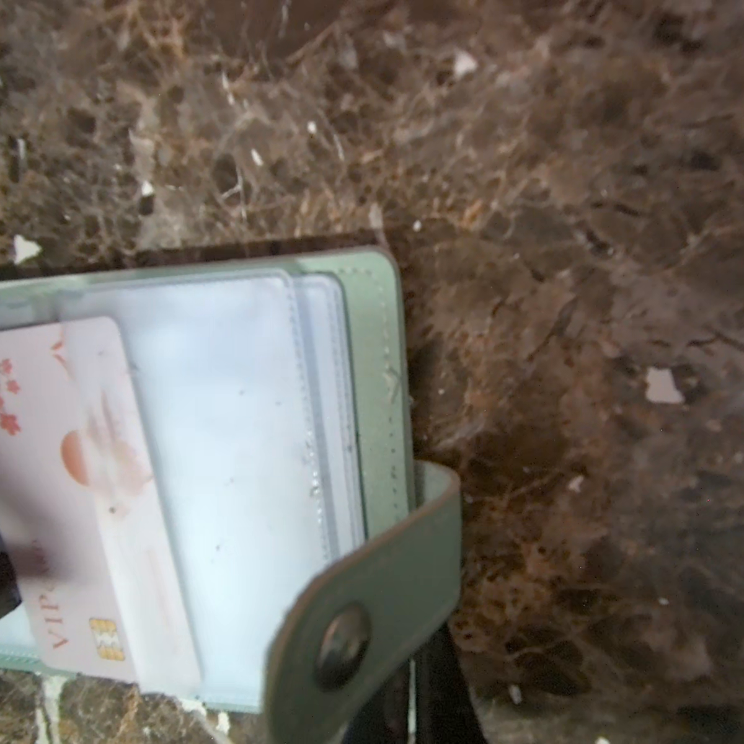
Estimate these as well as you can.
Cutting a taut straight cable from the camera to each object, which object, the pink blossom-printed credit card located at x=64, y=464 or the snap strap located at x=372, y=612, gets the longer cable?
The pink blossom-printed credit card.
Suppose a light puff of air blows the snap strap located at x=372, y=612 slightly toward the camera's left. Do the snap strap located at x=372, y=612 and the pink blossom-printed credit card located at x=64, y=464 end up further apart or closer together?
Closer together.
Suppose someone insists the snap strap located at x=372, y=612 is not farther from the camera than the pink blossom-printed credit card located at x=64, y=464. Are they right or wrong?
Right.
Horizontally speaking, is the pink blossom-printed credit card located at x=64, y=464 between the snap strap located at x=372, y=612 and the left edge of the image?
Yes.
